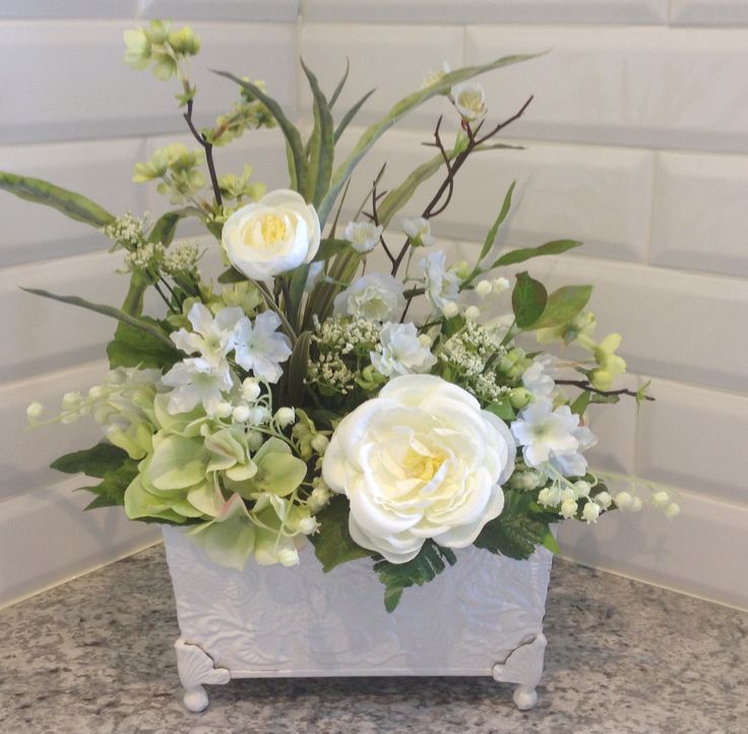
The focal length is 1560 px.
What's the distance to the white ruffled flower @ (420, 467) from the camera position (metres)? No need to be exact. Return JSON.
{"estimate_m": 0.85}
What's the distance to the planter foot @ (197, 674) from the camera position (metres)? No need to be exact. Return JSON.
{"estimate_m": 0.95}
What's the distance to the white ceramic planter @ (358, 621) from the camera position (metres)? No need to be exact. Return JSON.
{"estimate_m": 0.93}
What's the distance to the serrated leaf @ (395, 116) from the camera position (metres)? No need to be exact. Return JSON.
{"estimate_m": 0.89}
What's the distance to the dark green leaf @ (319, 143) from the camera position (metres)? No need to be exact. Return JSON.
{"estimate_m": 0.91}
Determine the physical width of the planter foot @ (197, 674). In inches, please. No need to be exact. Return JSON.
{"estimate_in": 1}
